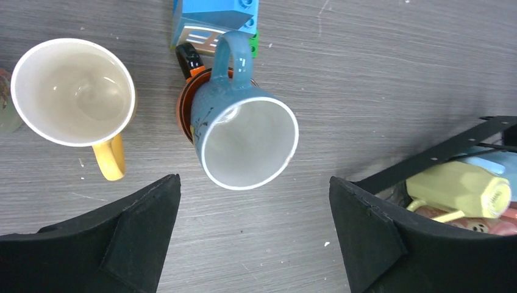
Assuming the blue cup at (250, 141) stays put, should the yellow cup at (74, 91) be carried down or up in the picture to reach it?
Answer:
Down
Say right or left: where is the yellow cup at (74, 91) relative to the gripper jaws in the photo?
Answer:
Left
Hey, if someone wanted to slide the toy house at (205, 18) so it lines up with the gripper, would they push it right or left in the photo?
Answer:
Right
